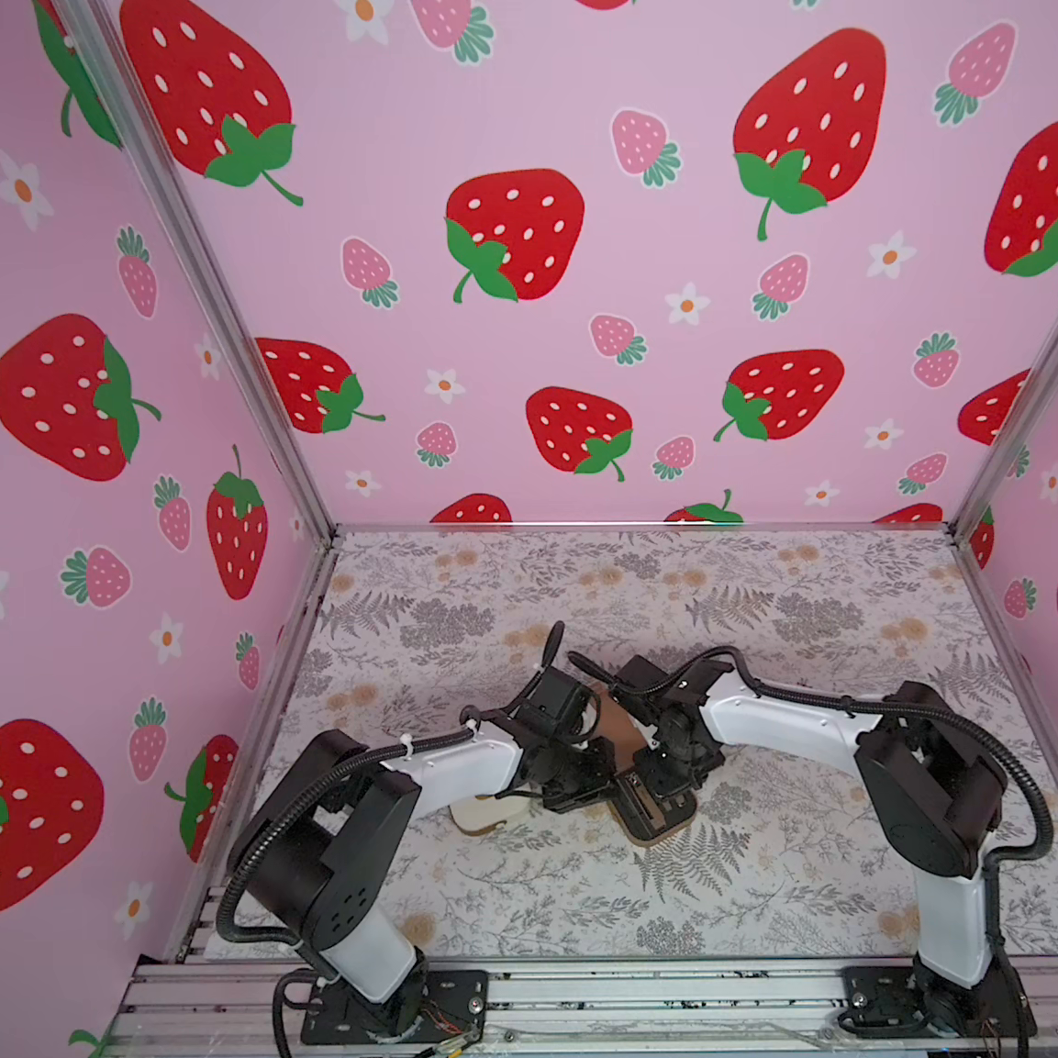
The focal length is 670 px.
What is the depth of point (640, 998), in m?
0.765
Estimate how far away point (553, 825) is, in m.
0.886
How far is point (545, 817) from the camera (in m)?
0.894
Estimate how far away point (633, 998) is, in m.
0.765
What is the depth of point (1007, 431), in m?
1.096
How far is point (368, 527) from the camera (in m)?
1.248
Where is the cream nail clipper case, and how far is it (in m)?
(477, 814), 0.874 m
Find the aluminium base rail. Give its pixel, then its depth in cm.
(173, 1013), 76.1 cm
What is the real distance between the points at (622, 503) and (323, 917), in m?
0.895
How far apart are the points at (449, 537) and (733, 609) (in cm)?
52.8
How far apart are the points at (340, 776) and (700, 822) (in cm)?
52.4
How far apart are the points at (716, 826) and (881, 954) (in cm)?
23.5
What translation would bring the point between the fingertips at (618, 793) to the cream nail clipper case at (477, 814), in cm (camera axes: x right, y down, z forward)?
-18.5, 2.0, -2.4
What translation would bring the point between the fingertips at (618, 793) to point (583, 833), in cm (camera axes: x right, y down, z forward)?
-4.7, 4.8, -1.7
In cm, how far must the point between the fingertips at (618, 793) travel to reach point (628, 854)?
7.8
